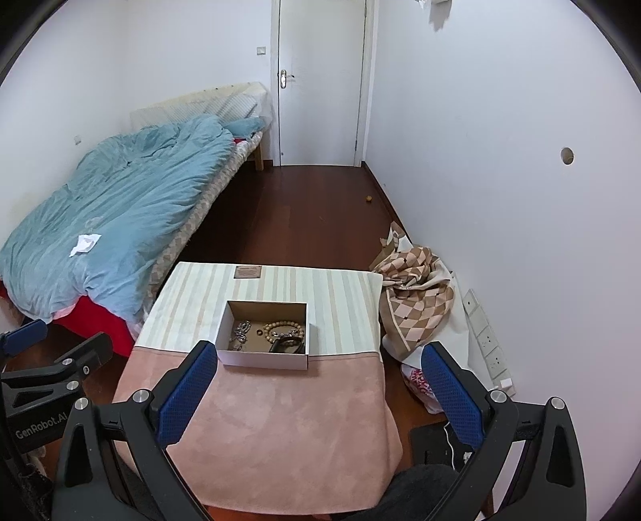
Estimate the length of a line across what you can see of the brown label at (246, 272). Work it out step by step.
Actual size ≈ 7.5 cm
Opposite edges: (234, 272), (261, 272)
Apparent size = 261 - 234 = 27 px
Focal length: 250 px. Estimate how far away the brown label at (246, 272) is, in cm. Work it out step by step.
Depth = focal length * actual size / apparent size = 250 * 7.5 / 27 = 69.4 cm
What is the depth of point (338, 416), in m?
0.401
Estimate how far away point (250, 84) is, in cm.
172.4
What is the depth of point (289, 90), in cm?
187.0
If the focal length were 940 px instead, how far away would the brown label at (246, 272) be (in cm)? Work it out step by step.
Depth = focal length * actual size / apparent size = 940 * 7.5 / 27 = 261.1 cm
